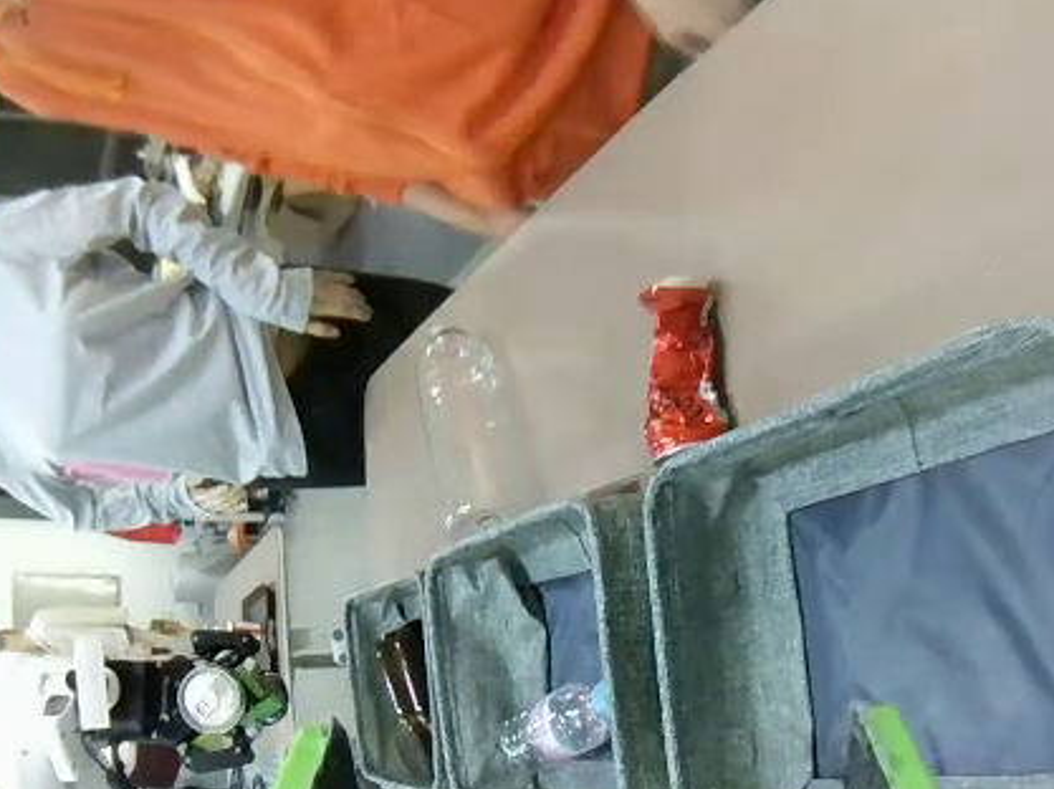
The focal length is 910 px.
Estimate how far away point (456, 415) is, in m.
1.00
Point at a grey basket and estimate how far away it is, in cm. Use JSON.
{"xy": [1012, 388], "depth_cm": 40.0}
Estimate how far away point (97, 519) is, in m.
1.31
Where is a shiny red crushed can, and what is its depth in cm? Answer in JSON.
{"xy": [686, 400], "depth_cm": 59.9}
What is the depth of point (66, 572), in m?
5.10
